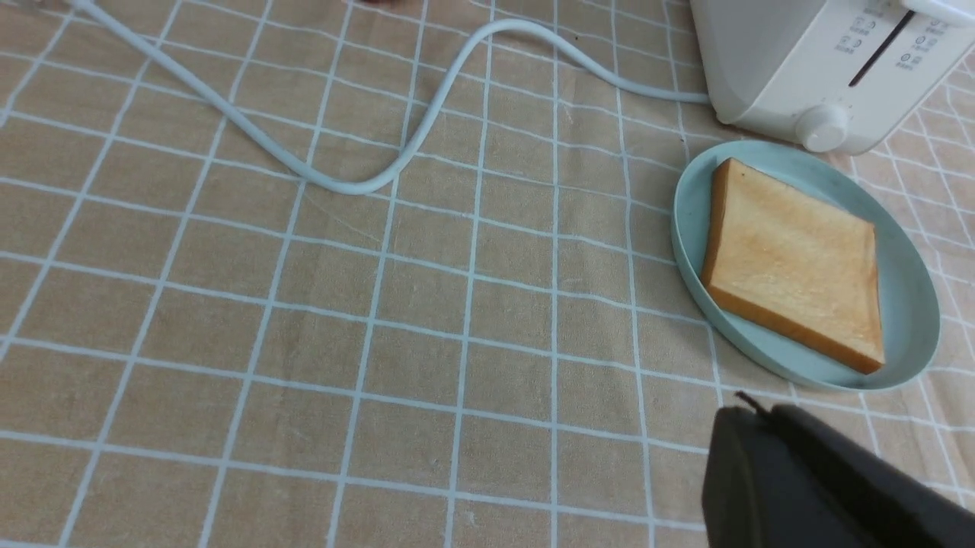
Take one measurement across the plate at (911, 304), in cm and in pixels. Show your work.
Real size: about 18.5 cm
Edges: (685, 167), (919, 373)
Size in the image = sqrt((919 - 685)^2 + (373 - 167)^2) = 312 px
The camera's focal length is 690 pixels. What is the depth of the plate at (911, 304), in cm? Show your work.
Depth = focal length * real size / size in the image = 690 * 18.5 / 312 = 40.9 cm
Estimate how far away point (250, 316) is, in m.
0.315
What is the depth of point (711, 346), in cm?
39.3
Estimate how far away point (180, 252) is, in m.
0.320
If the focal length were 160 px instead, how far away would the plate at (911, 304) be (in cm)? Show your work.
Depth = focal length * real size / size in the image = 160 * 18.5 / 312 = 9.5 cm
